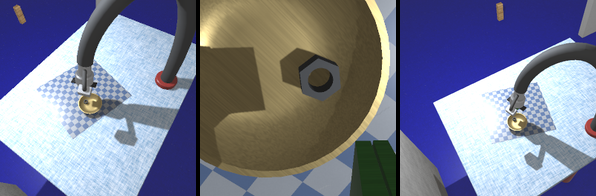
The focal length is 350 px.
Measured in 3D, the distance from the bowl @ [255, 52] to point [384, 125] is 7.1cm.
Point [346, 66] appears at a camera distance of 14.8cm.
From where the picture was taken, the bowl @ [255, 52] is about 14.7cm away.
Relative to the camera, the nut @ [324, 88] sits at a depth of 14.7cm.
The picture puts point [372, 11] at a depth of 12.7cm.
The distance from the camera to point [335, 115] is 15.1cm.
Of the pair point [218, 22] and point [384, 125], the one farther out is point [384, 125].
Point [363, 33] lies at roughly 13.8cm from the camera.
